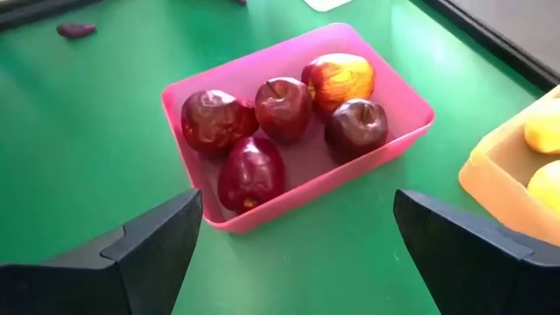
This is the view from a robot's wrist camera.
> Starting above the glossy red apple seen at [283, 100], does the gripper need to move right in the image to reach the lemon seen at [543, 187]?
Yes.
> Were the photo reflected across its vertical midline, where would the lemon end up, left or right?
Left.
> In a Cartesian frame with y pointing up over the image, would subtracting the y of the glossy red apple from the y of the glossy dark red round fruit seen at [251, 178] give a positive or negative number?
Negative.
